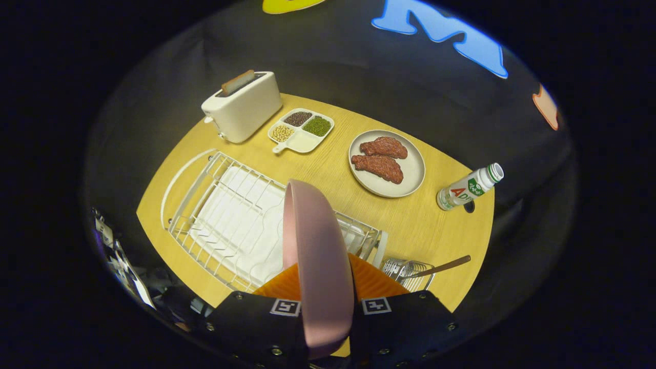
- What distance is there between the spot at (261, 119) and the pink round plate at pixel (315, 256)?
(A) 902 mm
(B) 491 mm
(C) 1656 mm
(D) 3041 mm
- B
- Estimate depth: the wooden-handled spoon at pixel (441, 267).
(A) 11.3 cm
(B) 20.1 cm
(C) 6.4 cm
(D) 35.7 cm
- B
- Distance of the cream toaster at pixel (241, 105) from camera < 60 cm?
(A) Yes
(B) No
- A
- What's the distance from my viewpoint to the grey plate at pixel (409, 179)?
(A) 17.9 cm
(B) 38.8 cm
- B
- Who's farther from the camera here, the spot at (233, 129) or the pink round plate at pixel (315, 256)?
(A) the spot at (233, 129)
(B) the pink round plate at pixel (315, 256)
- A
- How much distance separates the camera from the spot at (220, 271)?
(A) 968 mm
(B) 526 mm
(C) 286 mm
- C
